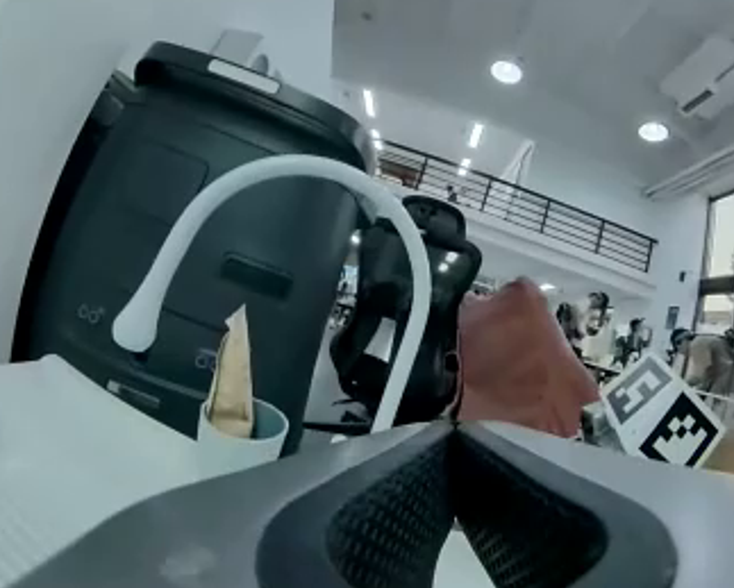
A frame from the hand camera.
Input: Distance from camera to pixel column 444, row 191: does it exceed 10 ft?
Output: yes
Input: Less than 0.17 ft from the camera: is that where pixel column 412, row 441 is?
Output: no
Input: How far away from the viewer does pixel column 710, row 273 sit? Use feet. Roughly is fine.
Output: about 14 ft
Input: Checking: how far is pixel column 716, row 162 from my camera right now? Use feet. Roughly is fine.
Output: about 12 ft
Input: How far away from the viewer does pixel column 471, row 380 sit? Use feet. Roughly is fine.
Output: about 3 ft
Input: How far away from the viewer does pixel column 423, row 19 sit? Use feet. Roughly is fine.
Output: about 17 ft
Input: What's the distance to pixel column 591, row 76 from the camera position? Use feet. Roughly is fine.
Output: about 15 ft
